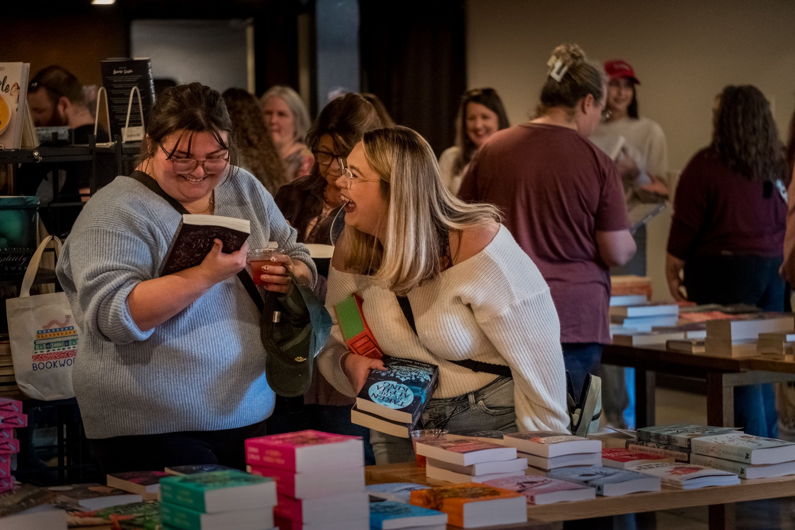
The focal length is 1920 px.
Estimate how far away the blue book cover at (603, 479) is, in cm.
406.0
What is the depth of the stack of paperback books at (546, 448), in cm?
425.5
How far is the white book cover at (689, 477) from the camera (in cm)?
420.4
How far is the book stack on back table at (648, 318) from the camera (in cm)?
830.7
